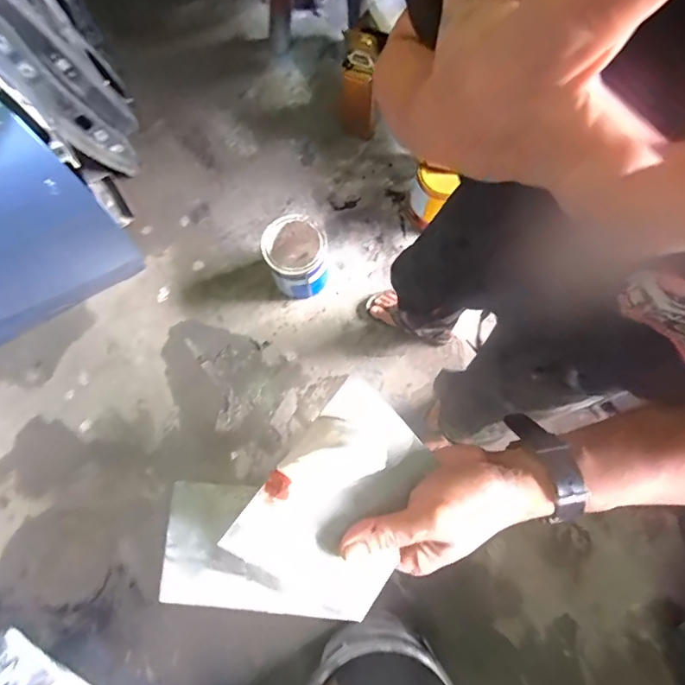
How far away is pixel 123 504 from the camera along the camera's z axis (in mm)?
1321

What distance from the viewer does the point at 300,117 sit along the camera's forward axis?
1.617m

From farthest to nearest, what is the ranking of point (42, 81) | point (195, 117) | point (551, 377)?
point (195, 117)
point (42, 81)
point (551, 377)

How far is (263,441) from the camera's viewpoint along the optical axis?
1.385m

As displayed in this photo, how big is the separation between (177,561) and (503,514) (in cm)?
23.3

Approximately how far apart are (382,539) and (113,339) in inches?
54.30

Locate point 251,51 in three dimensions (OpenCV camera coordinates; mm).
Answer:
(-316, -1008, 1648)

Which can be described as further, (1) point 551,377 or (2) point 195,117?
(2) point 195,117

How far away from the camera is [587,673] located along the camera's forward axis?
1628mm

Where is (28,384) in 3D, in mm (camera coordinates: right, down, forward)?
(-965, 130, 1426)

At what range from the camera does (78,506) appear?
51.97 inches

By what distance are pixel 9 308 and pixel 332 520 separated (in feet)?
4.561

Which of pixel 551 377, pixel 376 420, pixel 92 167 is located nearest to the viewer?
pixel 376 420

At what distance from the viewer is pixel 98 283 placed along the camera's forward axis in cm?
142.9

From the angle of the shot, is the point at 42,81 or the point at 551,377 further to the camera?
the point at 42,81

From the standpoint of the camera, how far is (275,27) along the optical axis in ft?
5.242

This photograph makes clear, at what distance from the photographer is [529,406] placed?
2.337 ft

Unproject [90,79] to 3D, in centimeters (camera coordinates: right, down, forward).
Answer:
(-67.1, -70.0, 124.0)

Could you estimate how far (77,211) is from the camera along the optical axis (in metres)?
1.224

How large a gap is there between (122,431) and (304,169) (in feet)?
3.288

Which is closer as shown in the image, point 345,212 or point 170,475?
point 170,475

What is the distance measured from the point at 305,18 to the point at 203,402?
1.378 meters

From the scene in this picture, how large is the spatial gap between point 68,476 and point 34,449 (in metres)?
0.136
